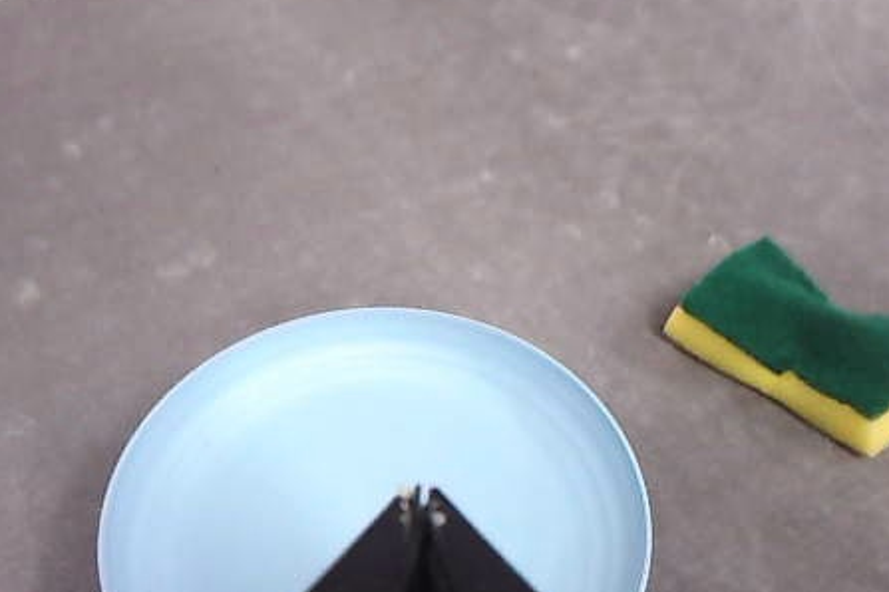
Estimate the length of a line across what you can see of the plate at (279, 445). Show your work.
Physical span ≈ 20.3 cm
Edge pixels: (101, 516), (636, 464)
Apparent span = √((636 - 101)² + (516 - 464)²) = 538 px
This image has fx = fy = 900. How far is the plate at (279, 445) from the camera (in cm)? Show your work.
Depth = focal length × physical span / apparent span = 900 × 20.3 / 538 = 34.0 cm
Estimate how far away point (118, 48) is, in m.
0.63
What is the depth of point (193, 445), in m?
0.37
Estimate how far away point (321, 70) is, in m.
0.61
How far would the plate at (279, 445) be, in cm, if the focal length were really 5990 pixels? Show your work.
Depth = focal length × physical span / apparent span = 5990 × 20.3 / 538 = 226.0 cm
